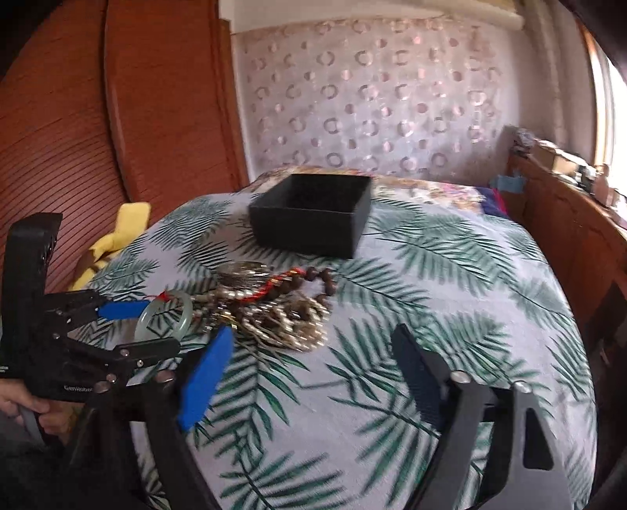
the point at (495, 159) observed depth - 1.47 m
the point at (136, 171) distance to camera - 0.72 m
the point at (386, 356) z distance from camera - 0.16 m
